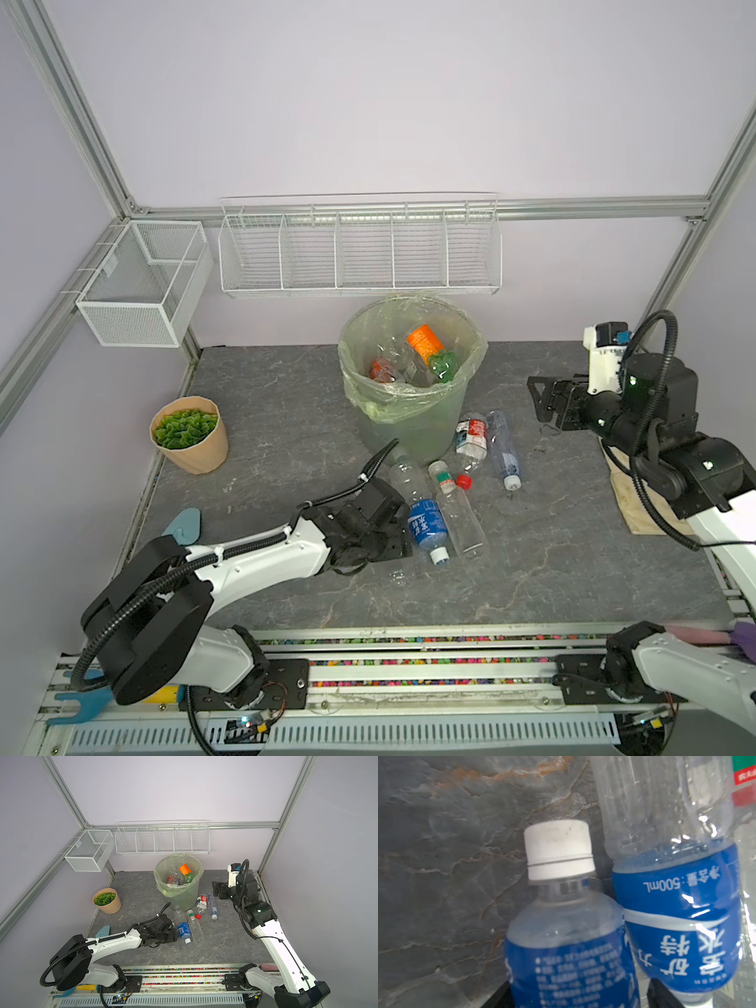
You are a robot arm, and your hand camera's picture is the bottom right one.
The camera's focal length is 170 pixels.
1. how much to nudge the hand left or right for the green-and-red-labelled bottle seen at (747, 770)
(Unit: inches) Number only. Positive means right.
4
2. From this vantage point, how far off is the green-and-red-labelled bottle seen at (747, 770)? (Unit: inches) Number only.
4
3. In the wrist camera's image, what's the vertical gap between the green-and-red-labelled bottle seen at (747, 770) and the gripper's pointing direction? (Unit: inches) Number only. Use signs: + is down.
-4
